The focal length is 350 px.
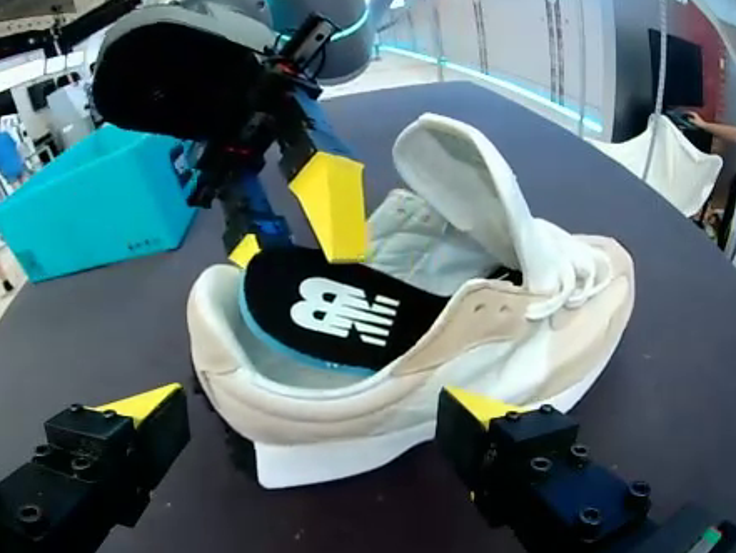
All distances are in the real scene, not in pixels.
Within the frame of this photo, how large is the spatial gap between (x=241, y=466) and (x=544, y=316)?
0.19 meters

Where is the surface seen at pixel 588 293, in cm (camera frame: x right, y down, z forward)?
(11.6, 1.0, 15.8)

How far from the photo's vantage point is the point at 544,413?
0.253 feet

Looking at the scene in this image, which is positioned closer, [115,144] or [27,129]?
[115,144]

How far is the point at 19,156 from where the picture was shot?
2.89m

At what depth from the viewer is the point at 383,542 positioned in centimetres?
14.7

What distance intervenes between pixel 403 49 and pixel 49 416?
24.247 ft

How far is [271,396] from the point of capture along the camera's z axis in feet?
0.42

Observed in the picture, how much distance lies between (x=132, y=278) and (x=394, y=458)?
1.139ft

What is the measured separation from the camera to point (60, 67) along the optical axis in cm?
420.3

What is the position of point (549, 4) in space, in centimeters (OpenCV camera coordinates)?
(201.8, -267.5, 244.8)

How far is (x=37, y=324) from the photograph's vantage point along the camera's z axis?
29.5cm

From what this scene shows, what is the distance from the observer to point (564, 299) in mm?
146

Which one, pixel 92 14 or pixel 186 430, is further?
pixel 92 14

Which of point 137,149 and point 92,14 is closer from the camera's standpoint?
point 137,149

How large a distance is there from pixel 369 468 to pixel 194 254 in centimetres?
30.8

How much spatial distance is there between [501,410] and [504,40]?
4941 millimetres

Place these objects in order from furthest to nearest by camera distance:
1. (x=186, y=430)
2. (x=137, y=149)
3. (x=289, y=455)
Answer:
(x=137, y=149) > (x=289, y=455) > (x=186, y=430)

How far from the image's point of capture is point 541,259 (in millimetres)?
139

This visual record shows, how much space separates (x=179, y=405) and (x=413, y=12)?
7.30 metres

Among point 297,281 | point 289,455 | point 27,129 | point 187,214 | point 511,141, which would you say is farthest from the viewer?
point 27,129

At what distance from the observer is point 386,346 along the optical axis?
0.452ft

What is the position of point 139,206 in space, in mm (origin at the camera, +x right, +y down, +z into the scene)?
(-258, -79, 335)
